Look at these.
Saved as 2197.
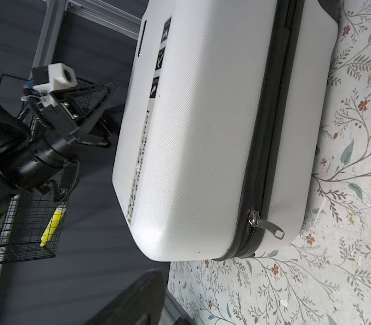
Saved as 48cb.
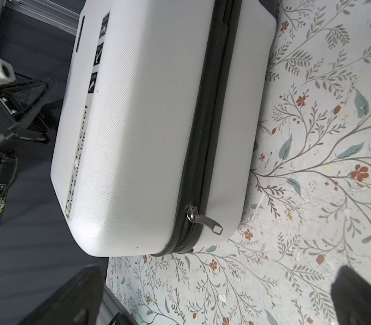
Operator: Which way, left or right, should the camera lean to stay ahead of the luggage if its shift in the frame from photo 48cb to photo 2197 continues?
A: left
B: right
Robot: B
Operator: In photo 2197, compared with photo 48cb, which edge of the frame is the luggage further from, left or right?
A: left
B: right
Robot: A
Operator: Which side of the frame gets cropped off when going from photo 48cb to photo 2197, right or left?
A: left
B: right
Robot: B
